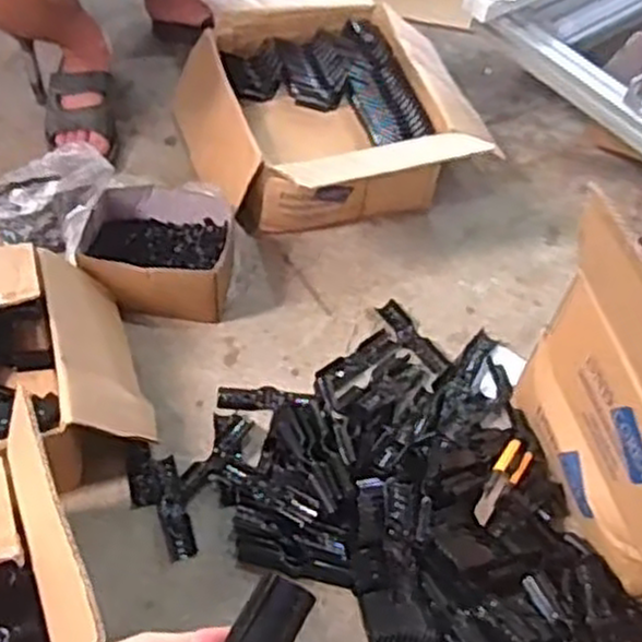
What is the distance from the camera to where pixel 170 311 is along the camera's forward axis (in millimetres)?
1105

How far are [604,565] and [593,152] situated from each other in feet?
2.561

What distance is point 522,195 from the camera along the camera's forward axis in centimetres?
140.1

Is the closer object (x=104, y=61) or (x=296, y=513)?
(x=296, y=513)

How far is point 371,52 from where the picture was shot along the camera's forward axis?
1.391 meters

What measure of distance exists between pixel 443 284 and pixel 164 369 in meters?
0.428

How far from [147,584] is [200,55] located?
806 millimetres

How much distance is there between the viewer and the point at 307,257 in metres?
1.250

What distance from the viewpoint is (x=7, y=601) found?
0.814 meters

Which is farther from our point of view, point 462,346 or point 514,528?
point 462,346

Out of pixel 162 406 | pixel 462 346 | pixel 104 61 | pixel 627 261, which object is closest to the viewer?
pixel 627 261

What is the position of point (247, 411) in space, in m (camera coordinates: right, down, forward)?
(-0.094, 0.115, 1.050)

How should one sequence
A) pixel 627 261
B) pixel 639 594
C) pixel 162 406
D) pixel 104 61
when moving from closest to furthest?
pixel 627 261
pixel 639 594
pixel 162 406
pixel 104 61

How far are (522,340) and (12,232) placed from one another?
2.364 ft

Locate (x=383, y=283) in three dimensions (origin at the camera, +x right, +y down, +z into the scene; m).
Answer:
(0.088, -0.049, 1.242)

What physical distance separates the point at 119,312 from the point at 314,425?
311 millimetres

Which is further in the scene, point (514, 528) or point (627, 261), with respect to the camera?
point (514, 528)

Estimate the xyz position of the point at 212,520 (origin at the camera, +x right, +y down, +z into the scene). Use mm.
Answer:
(-127, 232, 949)

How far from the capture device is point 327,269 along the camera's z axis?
1.244 meters

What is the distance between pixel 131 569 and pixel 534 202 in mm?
855

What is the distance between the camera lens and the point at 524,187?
1418 millimetres

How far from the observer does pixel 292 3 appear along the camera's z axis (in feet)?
4.619

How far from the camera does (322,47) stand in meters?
1.386
